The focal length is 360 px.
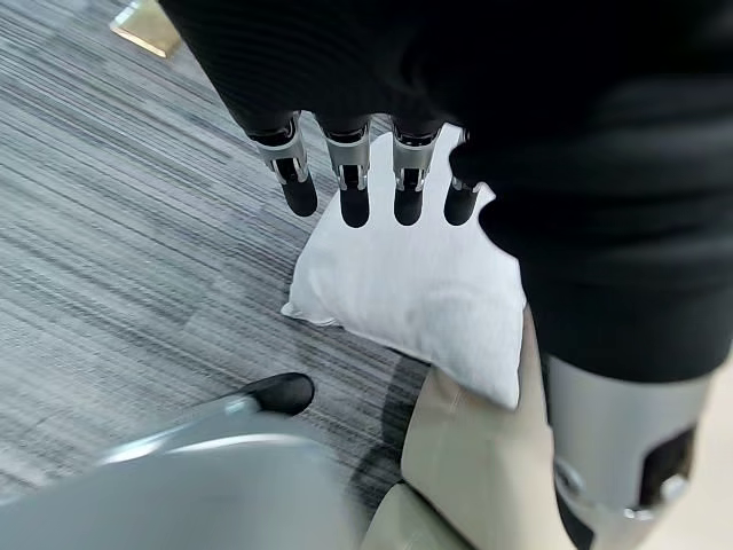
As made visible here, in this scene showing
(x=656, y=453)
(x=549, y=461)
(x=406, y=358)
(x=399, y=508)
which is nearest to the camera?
(x=656, y=453)

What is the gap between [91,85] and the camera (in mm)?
635

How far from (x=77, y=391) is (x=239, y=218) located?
0.349 m

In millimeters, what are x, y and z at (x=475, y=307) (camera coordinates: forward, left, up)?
(368, -104, -12)

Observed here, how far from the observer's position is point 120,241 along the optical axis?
22.61 inches

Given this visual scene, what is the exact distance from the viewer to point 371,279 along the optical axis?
467 mm

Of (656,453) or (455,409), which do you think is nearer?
(656,453)

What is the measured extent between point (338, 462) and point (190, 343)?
0.293 meters

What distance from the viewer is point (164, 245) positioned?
0.584 m

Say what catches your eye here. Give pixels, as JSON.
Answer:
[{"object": "grey cushion", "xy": [424, 276]}]

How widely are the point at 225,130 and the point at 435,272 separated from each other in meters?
0.511

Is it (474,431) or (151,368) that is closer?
(474,431)

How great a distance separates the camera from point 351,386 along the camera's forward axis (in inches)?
23.02

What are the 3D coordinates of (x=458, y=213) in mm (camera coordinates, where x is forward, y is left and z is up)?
(189, -44, 43)

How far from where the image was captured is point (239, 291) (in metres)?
0.588

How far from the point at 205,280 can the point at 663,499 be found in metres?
0.612

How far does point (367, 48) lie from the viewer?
0.199 feet

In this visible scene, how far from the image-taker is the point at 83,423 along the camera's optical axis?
50.6cm
